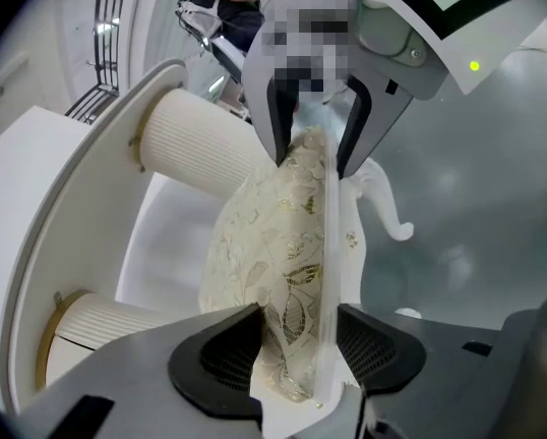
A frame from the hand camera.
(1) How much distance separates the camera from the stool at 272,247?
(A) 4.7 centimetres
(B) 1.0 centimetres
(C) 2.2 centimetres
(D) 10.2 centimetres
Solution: D
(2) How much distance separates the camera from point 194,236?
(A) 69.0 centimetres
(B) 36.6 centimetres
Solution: A
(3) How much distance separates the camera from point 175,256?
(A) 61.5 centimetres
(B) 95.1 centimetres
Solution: A
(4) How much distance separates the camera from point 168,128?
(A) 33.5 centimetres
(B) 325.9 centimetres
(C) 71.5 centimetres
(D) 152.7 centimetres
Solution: A
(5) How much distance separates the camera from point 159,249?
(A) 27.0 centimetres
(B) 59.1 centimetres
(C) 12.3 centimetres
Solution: B
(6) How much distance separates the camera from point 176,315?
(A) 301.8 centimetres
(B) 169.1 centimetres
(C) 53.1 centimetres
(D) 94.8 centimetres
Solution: C
